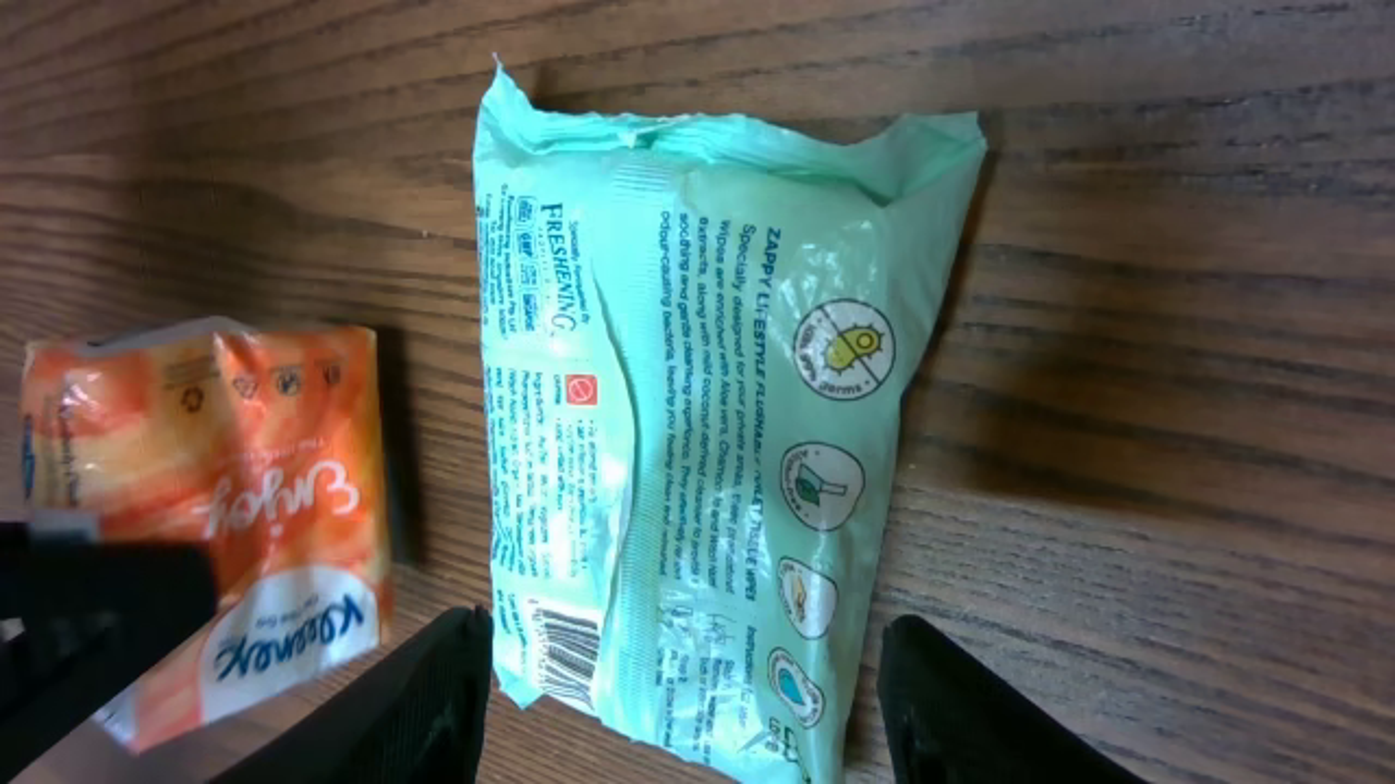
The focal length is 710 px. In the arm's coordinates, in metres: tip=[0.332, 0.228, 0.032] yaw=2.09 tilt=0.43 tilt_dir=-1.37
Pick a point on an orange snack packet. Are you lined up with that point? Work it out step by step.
Orange snack packet: at (205, 425)
Where the gripper would land: (738, 578)
Gap right in the image ≈ -0.099 m
Gap up in the image ≈ 0.016 m
Image right, in the arm's axes = (cos(yaw), sin(yaw)) = (cos(2.09), sin(2.09)) = (-0.496, 0.868)
Image up, in the arm's axes = (-sin(yaw), cos(yaw)) = (-0.868, -0.496)
Move = gap right · image right + gap up · image up = -0.099 · (-0.496, 0.868) + 0.016 · (-0.868, -0.496) = (0.035, -0.094) m
Goal = tip + move = (0.332, 0.228) + (0.035, -0.094) = (0.367, 0.134) m
Distance to move = √(0.035² + (-0.094)²) = 0.100 m
Lined up (within 0.02 m)? 0.100 ≥ 0.02, so no
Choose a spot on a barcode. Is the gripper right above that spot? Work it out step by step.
Barcode: at (569, 634)
Where the gripper would land: (738, 578)
Gap right in the image ≈ -0.036 m
Gap up in the image ≈ -0.024 m
Image right, in the arm's axes = (cos(yaw), sin(yaw)) = (cos(2.09), sin(2.09)) = (-0.496, 0.868)
Image up, in the arm's axes = (-sin(yaw), cos(yaw)) = (-0.868, -0.496)
Move = gap right · image right + gap up · image up = -0.036 · (-0.496, 0.868) + (-0.024) · (-0.868, -0.496) = (0.039, -0.019) m
Goal = tip + move = (0.332, 0.228) + (0.039, -0.019) = (0.371, 0.209) m
Distance to move = √(0.039² + (-0.019)²) = 0.043 m
Lined up (within 0.02 m)? 0.043 ≥ 0.02, so no
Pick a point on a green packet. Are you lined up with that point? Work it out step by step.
Green packet: at (720, 251)
Where the gripper would land: (738, 578)
Gap right in the image ≈ -0.002 m
Gap up in the image ≈ 0.052 m
Image right, in the arm's axes = (cos(yaw), sin(yaw)) = (cos(2.09), sin(2.09)) = (-0.496, 0.868)
Image up, in the arm's axes = (-sin(yaw), cos(yaw)) = (-0.868, -0.496)
Move = gap right · image right + gap up · image up = -0.002 · (-0.496, 0.868) + 0.052 · (-0.868, -0.496) = (-0.044, -0.028) m
Goal = tip + move = (0.332, 0.228) + (-0.044, -0.028) = (0.288, 0.200) m
Distance to move = √((-0.044)² + (-0.028)²) = 0.052 m
Lined up (within 0.02 m)? 0.052 ≥ 0.02, so no
